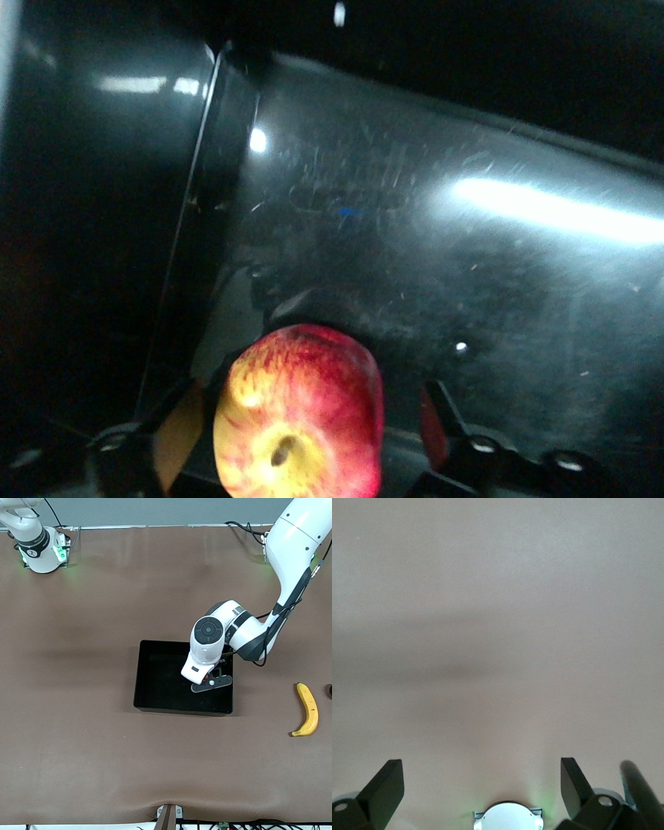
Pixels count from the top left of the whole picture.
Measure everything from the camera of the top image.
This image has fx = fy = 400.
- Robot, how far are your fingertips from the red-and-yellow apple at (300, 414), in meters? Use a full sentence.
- From the fingertips, the distance to the red-and-yellow apple at (300, 414) comes to 0.04m.
